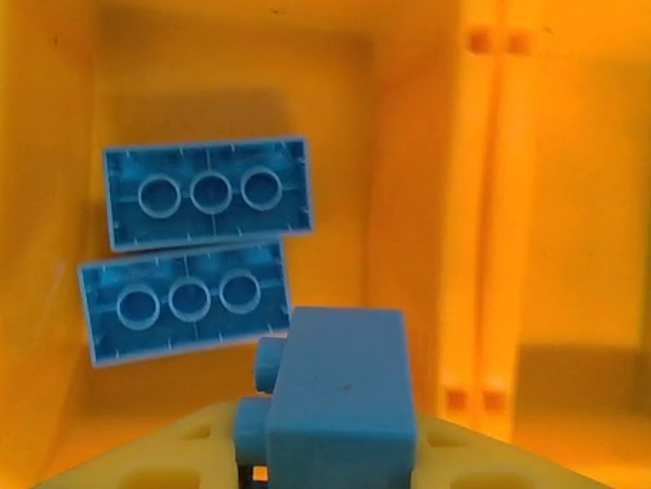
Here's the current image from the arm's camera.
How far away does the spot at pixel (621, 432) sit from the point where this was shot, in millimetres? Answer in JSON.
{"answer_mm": 215}
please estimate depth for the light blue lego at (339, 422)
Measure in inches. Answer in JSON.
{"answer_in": 2.7}
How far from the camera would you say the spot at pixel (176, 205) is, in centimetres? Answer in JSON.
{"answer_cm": 17.6}
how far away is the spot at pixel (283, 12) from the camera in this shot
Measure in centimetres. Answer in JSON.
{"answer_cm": 19.0}
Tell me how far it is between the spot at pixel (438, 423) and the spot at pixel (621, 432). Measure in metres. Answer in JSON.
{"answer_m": 0.168}
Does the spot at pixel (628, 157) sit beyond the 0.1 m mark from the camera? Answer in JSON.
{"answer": true}
